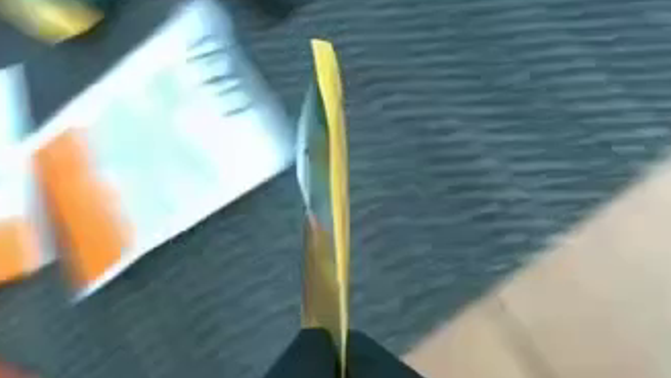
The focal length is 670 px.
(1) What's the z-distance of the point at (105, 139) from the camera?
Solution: About 215 mm.
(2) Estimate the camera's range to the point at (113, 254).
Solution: About 201 mm.
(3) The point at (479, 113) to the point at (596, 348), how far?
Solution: About 68 mm.
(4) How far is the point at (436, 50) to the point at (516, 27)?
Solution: About 22 mm.
